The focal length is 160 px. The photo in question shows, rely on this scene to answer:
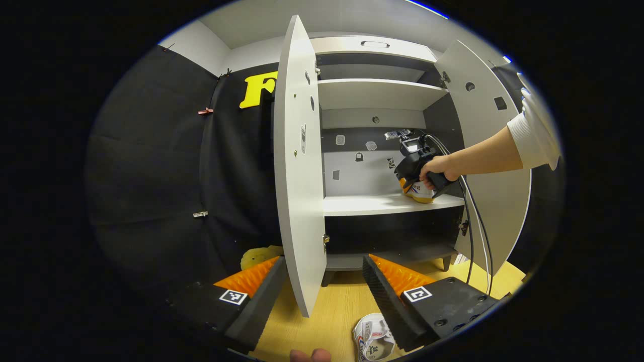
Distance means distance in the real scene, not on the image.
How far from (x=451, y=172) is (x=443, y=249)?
340mm

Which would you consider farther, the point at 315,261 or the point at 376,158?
the point at 376,158

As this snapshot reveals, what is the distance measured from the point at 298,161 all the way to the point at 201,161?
883 millimetres

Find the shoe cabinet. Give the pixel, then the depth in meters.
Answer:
(375, 96), 0.505 meters

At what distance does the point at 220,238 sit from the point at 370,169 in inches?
37.13

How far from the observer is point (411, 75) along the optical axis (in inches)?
19.42

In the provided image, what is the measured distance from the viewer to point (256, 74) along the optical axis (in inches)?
31.97

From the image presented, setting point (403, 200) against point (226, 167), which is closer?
point (403, 200)

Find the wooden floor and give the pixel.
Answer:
(337, 312)

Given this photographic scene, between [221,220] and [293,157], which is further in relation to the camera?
[221,220]

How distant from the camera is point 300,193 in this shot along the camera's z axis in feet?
0.737

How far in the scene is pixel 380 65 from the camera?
0.455 meters

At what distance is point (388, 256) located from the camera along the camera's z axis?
43.0cm

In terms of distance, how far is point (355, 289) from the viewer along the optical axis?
412 mm

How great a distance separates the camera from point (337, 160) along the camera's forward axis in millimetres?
684

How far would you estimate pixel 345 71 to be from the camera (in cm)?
53.1

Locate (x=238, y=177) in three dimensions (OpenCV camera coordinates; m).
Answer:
(-0.473, -0.027, 0.830)

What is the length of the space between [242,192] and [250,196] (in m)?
0.057

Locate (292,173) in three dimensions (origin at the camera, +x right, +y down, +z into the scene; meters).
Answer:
(-0.036, -0.012, 0.195)
